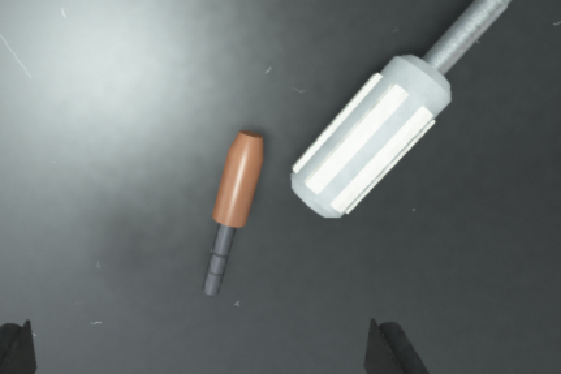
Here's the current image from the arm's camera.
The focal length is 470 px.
Which direction along the image's vertical axis must the gripper shift to point at the plug @ <233, 202>?

up

Teleop here — fingers closer to the surface at <527, 352> or the surface at <138, 82>?

the surface at <138, 82>

How far apart sideways are the gripper tips and the plug @ <233, 202>, and in what direction?

right 1.1 cm

If I wanted my jaws lined up with the screwdriver @ <395, 108>, how far would I slide sideways?

right 5.6 cm

Does the surface at <333, 349> appear on the right-hand side relative to the gripper?

yes

